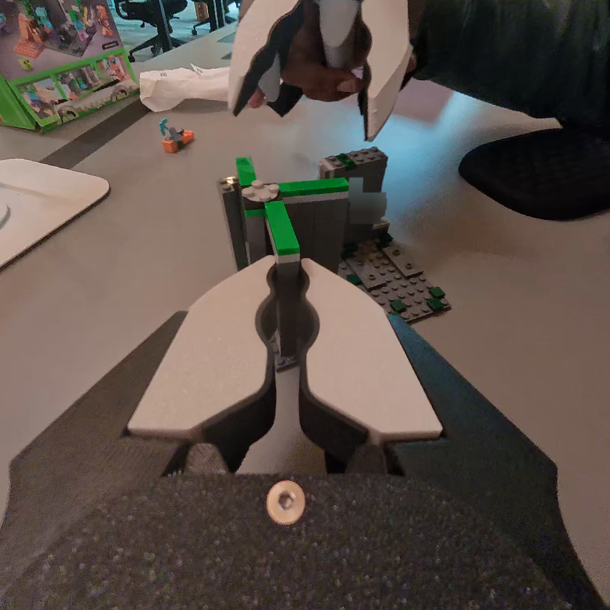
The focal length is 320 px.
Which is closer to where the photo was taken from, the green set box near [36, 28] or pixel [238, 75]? pixel [238, 75]
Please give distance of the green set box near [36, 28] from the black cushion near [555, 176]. approximately 60.7cm
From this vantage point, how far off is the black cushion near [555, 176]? approximately 30.5cm
